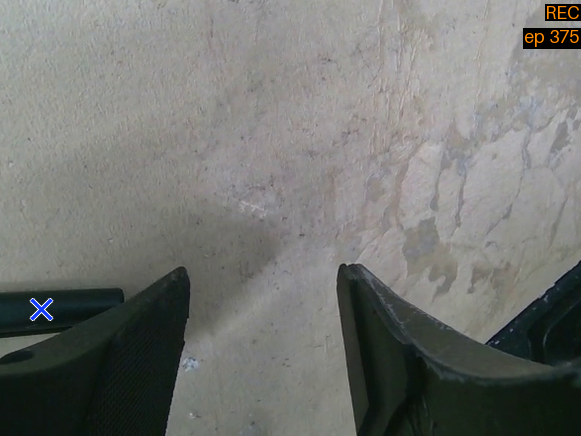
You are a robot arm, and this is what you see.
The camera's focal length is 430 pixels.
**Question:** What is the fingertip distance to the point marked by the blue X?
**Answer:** 7.2 cm

